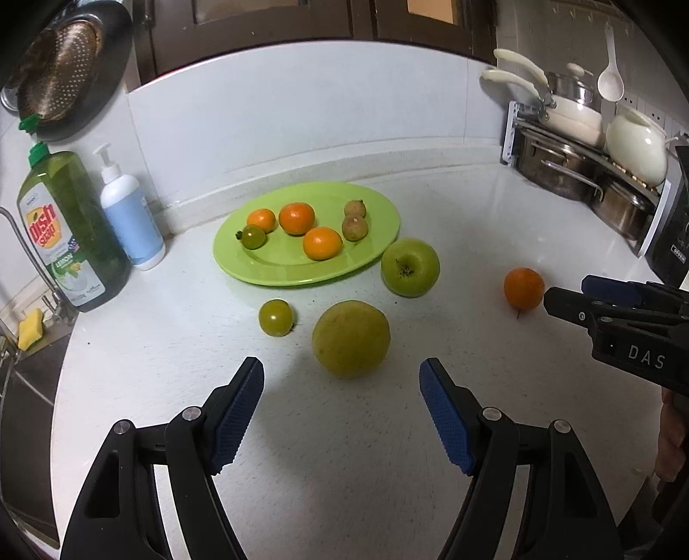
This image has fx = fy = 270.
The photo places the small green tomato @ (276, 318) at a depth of 0.19 meters.
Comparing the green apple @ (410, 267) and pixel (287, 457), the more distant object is the green apple @ (410, 267).
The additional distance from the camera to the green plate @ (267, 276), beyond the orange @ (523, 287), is 0.05 meters.
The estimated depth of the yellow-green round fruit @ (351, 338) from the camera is 0.15 meters.
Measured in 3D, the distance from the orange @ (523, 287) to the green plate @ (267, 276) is 0.22 meters.
